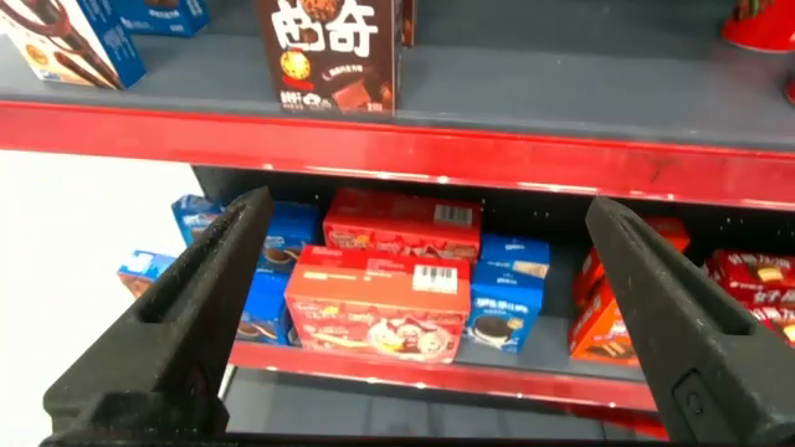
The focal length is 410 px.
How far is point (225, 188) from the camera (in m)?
0.742
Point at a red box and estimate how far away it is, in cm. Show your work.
Pixel: (379, 304)
Opposite edges: (284, 296), (469, 313)
Apparent size = √((469 − 284)² + (313 − 296)²) = 186 px
Real size ≈ 22.9 cm
Distance from the camera = focal length × real size / apparent size = 410 × 22.9 / 186 = 50.5 cm
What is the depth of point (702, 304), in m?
0.088
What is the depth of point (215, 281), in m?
0.090
